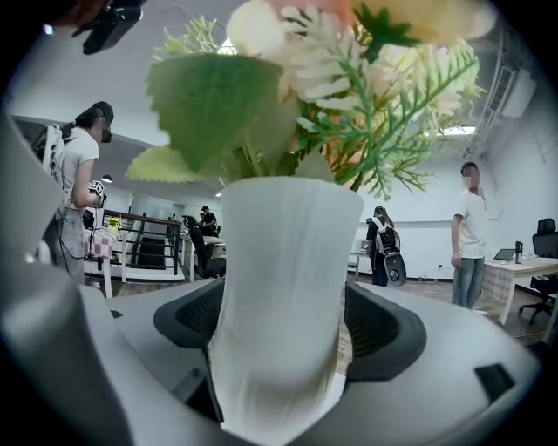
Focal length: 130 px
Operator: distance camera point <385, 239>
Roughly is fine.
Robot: 1.5 meters
